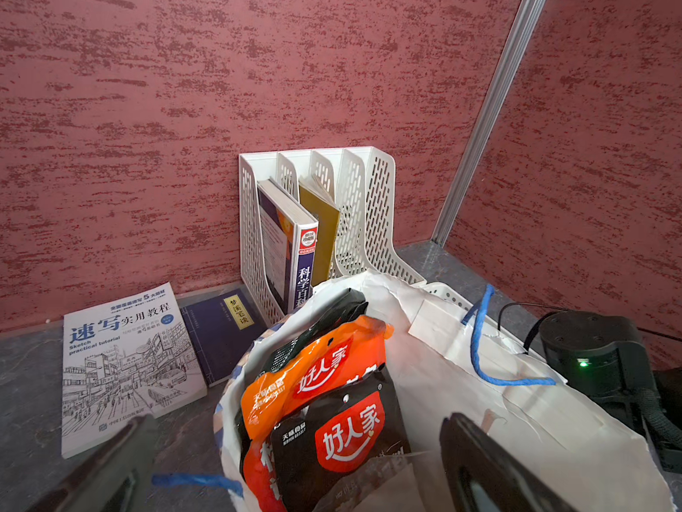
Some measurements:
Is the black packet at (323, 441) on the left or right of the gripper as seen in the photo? right
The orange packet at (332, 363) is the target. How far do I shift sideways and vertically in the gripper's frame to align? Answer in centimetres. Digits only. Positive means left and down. -3.4, 13.3
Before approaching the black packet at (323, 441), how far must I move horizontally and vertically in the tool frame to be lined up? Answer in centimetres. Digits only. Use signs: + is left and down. -2.4, 18.5
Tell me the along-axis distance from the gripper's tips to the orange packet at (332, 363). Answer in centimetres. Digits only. 16.1
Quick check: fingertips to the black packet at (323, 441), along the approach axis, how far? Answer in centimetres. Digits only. 11.8
